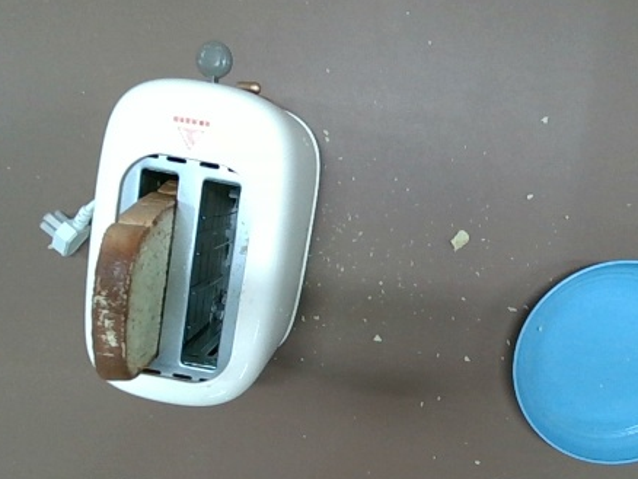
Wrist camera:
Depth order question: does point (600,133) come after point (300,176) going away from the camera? Yes
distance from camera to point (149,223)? 13.2 in
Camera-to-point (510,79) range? 19.7 in
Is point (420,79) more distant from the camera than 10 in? Yes
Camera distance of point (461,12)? 19.6 in
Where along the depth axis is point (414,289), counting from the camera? 20.8 in
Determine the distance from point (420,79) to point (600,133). 6.7 in
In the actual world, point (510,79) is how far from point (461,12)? 2.8 in
